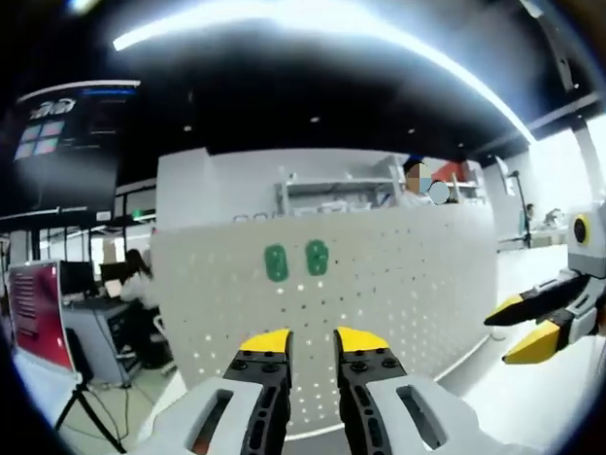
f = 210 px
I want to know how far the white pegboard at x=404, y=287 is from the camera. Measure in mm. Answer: around 280 millimetres
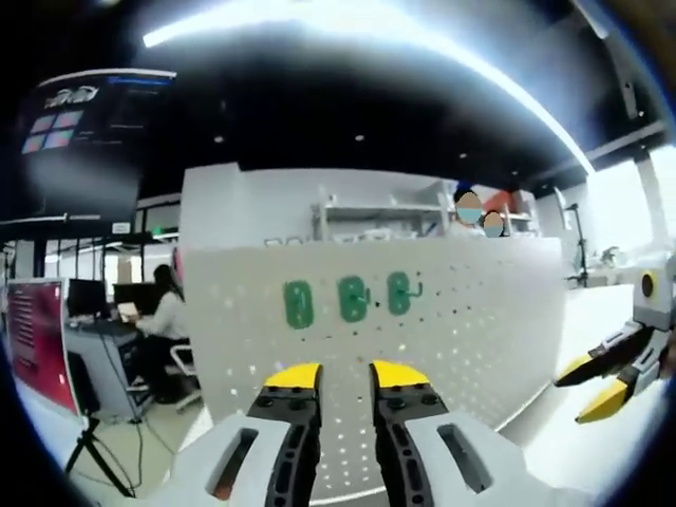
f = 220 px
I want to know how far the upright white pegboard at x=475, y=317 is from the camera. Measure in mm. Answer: around 252 millimetres
